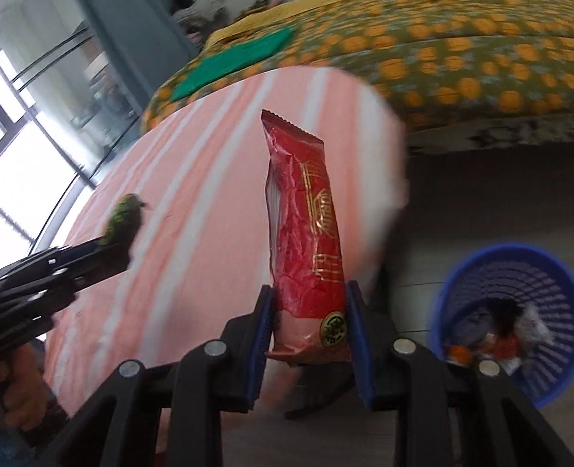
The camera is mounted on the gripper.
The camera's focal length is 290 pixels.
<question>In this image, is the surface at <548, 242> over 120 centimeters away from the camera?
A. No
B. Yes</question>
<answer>A</answer>
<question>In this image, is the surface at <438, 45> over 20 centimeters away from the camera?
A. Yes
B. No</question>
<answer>A</answer>
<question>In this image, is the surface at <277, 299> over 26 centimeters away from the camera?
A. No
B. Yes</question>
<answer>A</answer>
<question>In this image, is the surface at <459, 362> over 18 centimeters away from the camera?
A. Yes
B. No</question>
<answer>A</answer>
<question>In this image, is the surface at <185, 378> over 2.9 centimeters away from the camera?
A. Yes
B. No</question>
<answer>A</answer>
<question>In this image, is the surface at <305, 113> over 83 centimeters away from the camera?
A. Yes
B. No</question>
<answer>B</answer>
